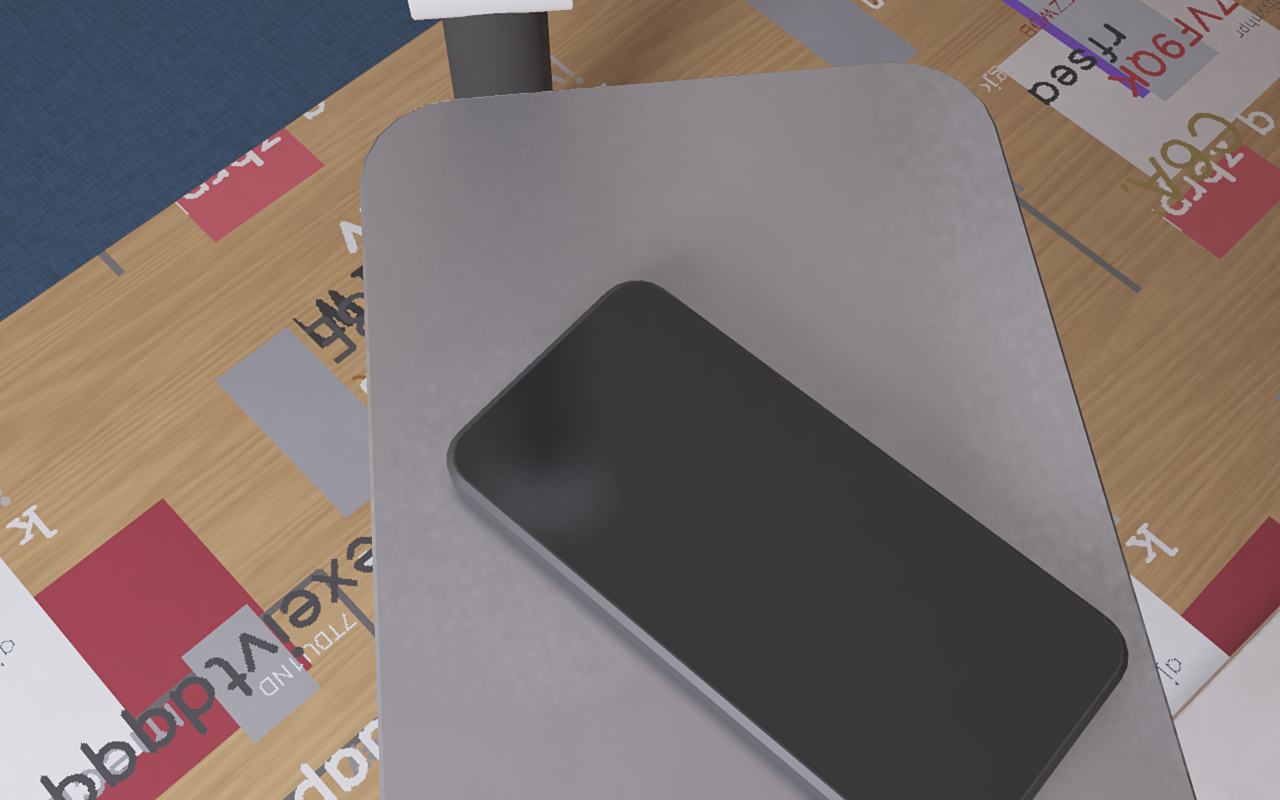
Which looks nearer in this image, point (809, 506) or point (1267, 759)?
point (809, 506)

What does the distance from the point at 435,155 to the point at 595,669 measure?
144mm

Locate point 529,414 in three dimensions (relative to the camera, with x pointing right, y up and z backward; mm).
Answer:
(-25, -3, -328)

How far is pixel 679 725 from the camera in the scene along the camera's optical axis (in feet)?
0.992

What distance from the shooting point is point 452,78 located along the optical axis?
56.1cm

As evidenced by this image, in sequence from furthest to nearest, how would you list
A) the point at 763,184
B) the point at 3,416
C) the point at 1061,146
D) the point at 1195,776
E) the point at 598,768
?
1. the point at 1061,146
2. the point at 3,416
3. the point at 1195,776
4. the point at 763,184
5. the point at 598,768

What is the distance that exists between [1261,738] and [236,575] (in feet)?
1.303

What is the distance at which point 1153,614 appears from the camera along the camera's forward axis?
0.581 meters

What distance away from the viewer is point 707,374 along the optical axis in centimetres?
33.3

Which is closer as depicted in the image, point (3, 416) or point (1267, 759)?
point (1267, 759)

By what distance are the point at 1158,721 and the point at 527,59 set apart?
342mm

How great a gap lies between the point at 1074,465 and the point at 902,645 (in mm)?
65

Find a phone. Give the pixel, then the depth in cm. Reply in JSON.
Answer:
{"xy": [785, 562], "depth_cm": 31.1}

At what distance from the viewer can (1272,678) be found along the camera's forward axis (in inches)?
21.00

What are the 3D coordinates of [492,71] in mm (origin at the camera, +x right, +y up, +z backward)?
(-55, 123, -540)

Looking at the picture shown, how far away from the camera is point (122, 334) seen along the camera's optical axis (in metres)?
0.638

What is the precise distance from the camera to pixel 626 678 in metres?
0.307

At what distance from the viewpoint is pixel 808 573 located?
31.0cm
